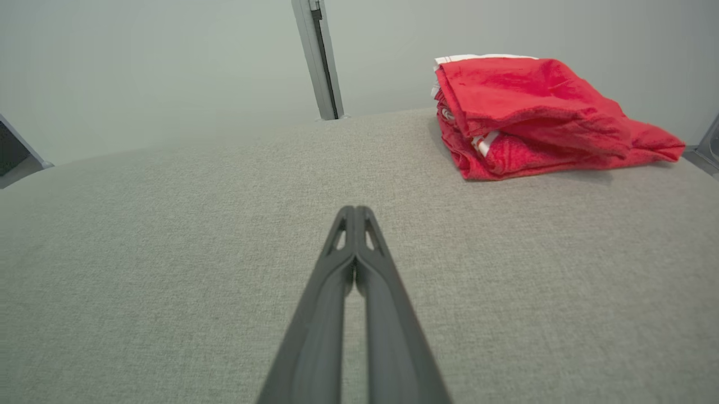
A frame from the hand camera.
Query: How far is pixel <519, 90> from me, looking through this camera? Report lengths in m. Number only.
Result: 0.284
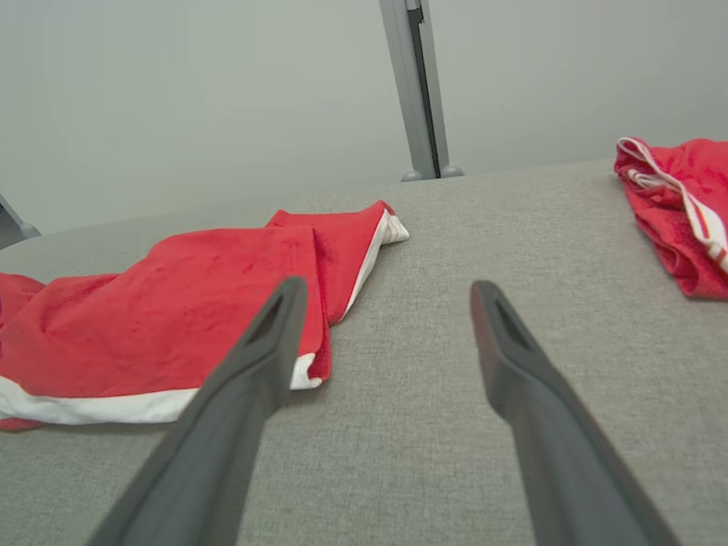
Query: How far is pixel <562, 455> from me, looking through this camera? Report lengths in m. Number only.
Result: 0.065
